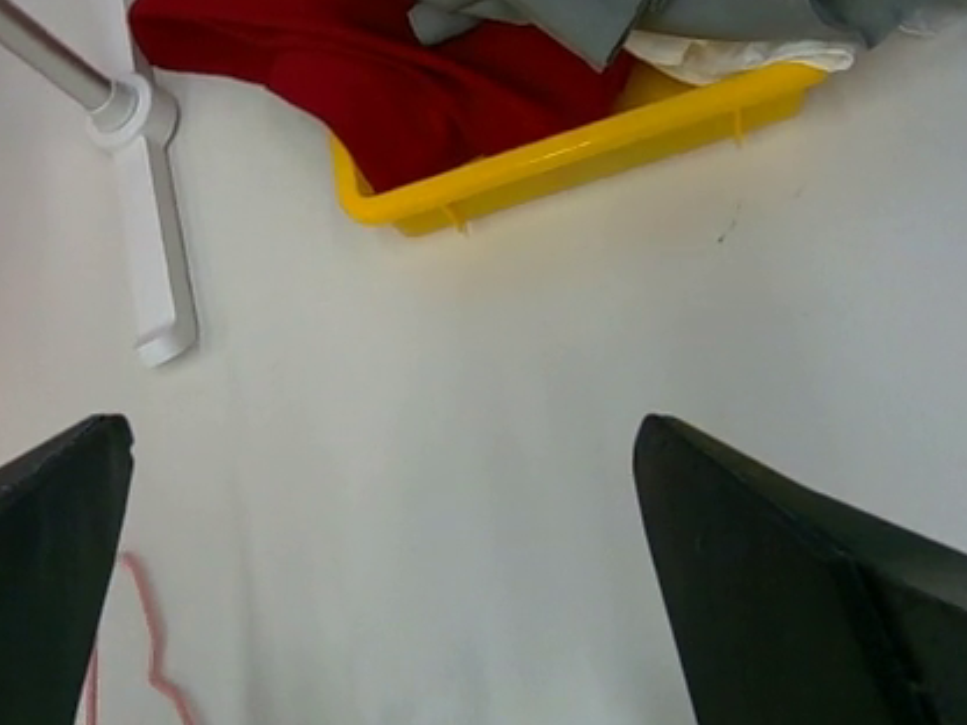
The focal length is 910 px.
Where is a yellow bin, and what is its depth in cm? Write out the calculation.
Pixel: (668, 119)
Edge pixels: (341, 199), (822, 80)
Span in the image = √((822 − 341)² + (199 − 80)²) = 496 px
True span ≈ 23.2 cm
Distance from the camera = focal length × true span ÷ span in the image = 910 × 23.2 ÷ 496 = 42.6 cm
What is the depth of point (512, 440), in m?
0.455
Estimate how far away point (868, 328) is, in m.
0.413
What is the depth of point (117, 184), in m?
0.584
